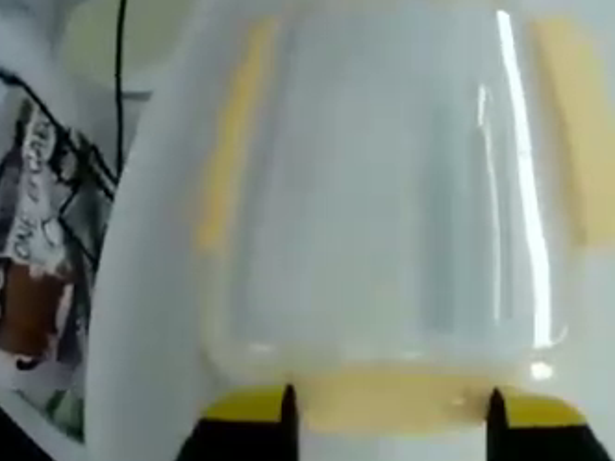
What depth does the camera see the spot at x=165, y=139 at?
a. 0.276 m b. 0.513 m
a
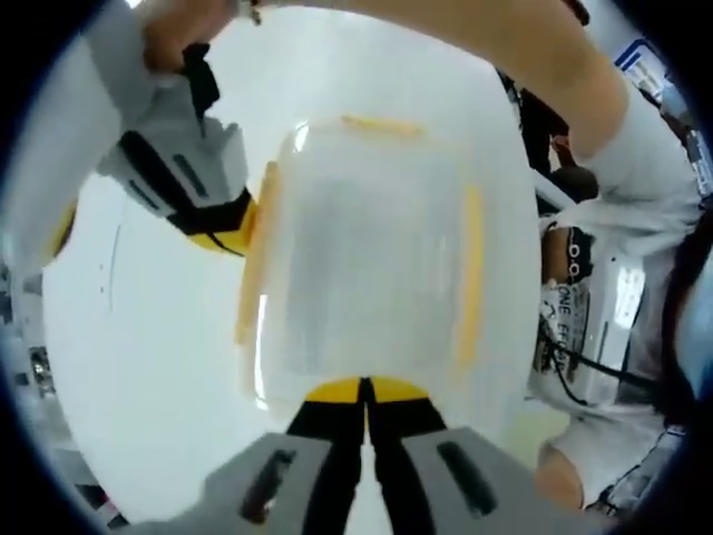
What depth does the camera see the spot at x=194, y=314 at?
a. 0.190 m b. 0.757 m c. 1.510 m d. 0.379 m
a
